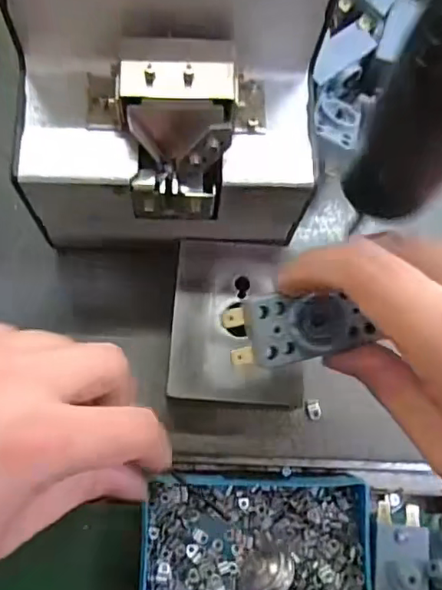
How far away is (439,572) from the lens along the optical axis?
10.72 inches

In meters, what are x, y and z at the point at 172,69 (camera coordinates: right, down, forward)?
(-0.019, -0.087, 0.212)

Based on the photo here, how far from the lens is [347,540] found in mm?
284

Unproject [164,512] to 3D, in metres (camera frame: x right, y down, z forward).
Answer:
(-0.029, 0.114, 0.283)

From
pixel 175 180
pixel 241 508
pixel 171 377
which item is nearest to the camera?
pixel 175 180

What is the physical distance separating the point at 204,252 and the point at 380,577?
0.185 m

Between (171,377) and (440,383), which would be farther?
(171,377)

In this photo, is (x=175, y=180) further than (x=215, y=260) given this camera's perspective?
No

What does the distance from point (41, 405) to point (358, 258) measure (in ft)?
0.357

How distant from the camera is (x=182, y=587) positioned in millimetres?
280

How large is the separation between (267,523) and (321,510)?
29 millimetres

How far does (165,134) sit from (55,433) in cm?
13.1

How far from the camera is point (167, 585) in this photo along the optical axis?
27.8 cm

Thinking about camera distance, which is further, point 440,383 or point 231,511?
point 231,511

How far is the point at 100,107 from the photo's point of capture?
0.765 ft

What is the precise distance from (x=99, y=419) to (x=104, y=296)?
0.124 meters

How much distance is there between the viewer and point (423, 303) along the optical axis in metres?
0.157

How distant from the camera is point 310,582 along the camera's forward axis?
0.913 ft

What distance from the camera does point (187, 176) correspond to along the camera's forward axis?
9.36 inches

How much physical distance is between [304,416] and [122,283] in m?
0.119

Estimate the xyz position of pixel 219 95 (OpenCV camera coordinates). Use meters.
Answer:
(-0.001, -0.076, 0.212)

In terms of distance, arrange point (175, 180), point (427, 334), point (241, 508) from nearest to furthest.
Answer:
point (427, 334) → point (175, 180) → point (241, 508)

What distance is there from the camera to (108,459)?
18.7cm
